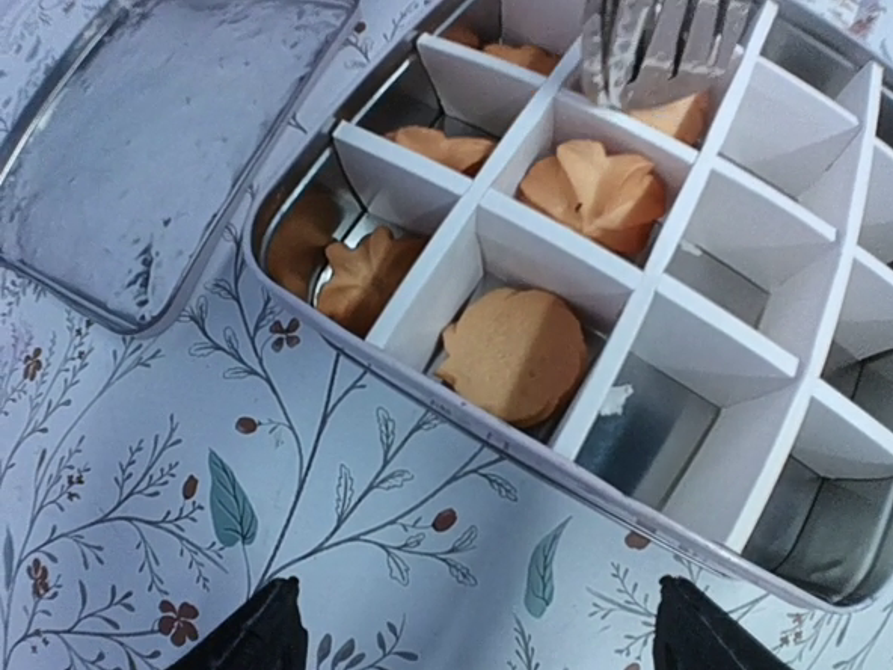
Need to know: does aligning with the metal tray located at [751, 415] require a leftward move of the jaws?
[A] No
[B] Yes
[A]

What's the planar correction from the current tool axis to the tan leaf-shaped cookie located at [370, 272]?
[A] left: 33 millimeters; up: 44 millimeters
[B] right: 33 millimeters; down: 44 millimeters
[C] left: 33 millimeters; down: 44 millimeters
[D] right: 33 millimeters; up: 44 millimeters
[A]

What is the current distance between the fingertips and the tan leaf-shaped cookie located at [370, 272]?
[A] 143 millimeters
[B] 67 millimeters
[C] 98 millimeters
[C]

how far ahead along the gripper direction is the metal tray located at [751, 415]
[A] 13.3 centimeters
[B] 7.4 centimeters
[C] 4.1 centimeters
[C]

